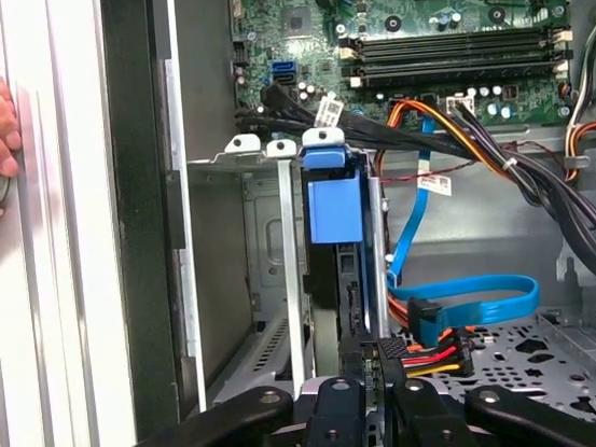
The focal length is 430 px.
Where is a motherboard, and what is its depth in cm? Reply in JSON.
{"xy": [370, 18], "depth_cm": 31.5}
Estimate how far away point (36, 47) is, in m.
0.351
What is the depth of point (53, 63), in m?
0.351
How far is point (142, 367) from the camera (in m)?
0.169
